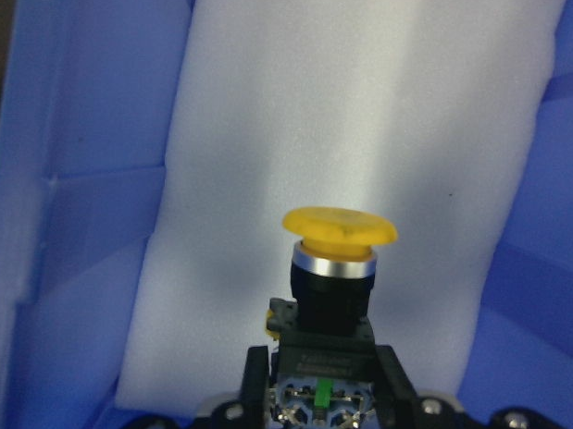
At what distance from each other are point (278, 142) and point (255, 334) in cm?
9.7

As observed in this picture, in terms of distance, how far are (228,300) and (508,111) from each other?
16.7 centimetres

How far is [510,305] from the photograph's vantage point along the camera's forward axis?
0.203 m

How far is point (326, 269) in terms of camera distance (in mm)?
142

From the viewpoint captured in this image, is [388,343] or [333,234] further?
[388,343]

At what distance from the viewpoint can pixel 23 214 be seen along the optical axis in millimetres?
97

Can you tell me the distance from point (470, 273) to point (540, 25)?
12.6 cm

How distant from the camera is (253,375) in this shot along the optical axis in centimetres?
13.4

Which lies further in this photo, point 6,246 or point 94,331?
point 94,331

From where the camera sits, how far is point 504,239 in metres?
0.216

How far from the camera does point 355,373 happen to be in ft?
0.467

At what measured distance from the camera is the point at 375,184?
0.213m

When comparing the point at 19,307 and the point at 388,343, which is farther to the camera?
the point at 388,343

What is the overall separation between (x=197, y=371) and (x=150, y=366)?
2.3 centimetres

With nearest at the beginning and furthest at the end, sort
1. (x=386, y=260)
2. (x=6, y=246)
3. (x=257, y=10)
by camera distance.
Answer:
(x=6, y=246), (x=257, y=10), (x=386, y=260)

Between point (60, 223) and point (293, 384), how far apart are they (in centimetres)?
8.9

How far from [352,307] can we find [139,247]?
102 millimetres

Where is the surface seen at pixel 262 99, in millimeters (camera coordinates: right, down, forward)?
(-11, -54, 203)

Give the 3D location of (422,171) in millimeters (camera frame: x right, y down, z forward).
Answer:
(67, -21, 213)

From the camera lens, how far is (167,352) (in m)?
0.215

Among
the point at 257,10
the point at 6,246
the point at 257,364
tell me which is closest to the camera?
the point at 6,246

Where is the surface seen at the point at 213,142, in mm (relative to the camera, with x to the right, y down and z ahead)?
(-35, -34, 204)

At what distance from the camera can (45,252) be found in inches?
4.03
